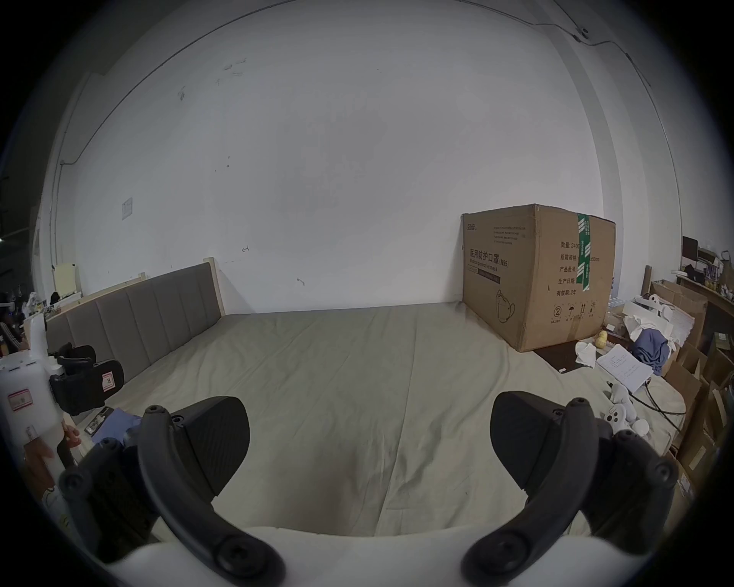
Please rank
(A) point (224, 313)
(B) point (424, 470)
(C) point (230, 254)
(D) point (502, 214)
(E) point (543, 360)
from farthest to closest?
(A) point (224, 313) → (C) point (230, 254) → (D) point (502, 214) → (E) point (543, 360) → (B) point (424, 470)

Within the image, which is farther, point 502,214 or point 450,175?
point 450,175

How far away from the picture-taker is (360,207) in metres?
1.08

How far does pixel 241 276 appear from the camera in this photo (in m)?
1.18

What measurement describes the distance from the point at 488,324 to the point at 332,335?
683 mm

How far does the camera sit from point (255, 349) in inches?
30.41

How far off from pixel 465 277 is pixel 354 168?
839 mm

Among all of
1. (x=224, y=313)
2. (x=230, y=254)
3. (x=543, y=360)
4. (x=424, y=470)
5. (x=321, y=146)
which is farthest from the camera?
(x=224, y=313)

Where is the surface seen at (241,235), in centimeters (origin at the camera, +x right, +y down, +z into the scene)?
(-73.5, -34.2, 112.0)

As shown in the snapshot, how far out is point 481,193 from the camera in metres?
1.03

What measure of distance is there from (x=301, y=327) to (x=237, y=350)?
1.012ft

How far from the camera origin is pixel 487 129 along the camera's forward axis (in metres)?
0.90

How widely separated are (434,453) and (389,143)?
4.191ft

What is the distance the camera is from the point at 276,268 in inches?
46.09

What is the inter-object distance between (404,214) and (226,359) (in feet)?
3.49

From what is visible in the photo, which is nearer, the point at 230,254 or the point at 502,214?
the point at 502,214

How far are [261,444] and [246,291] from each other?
3.456 feet

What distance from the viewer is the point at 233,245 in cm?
113.4

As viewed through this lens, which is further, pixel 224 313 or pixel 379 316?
pixel 224 313

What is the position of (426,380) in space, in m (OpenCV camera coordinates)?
(0.163, 0.236, 0.554)

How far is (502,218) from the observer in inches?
27.08

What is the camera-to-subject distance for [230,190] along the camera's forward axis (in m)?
1.04

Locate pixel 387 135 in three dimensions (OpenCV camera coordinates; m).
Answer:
(0.111, -0.844, 0.960)
